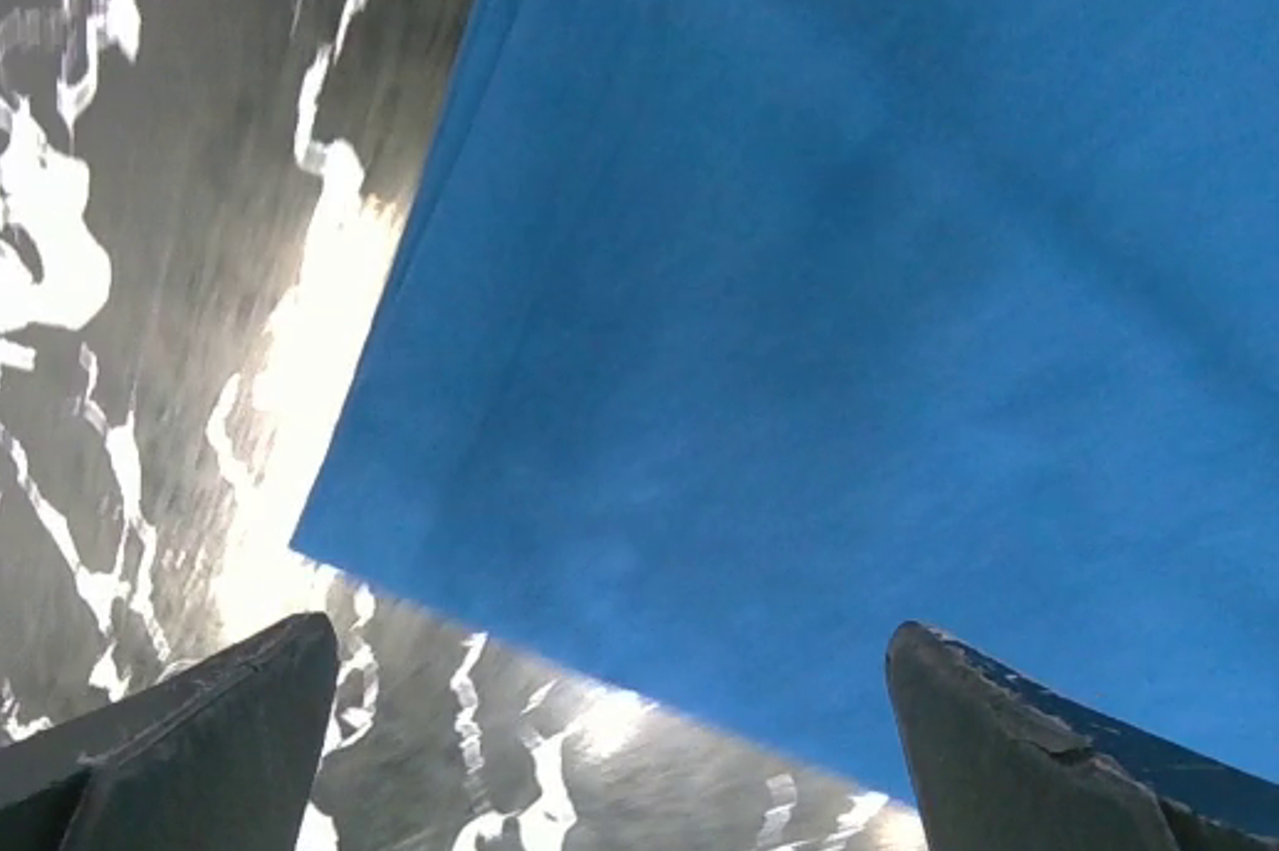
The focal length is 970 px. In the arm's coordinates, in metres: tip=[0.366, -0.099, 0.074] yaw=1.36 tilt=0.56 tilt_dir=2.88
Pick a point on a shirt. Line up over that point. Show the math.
Shirt: pixel (894, 298)
Where the gripper would land: (606, 532)
Offset right in the image ≈ 0.057 m
Offset up in the image ≈ 0.050 m
Image right, in the arm's axes = (cos(yaw), sin(yaw)) = (cos(1.36), sin(1.36)) = (0.209, 0.978)
Image up, in the arm's axes = (-sin(yaw), cos(yaw)) = (-0.978, 0.209)
Move = offset right · image right + offset up · image up = 0.057 · (0.209, 0.978) + 0.050 · (-0.978, 0.209) = (-0.037, 0.066) m
New position = tip + move = (0.366, -0.099) + (-0.037, 0.066) = (0.329, -0.033) m
Distance to move = √((-0.037)² + 0.066²) = 0.076 m
Lined up before moving (within 0.02 m)? 0.076 ≥ 0.02, so no
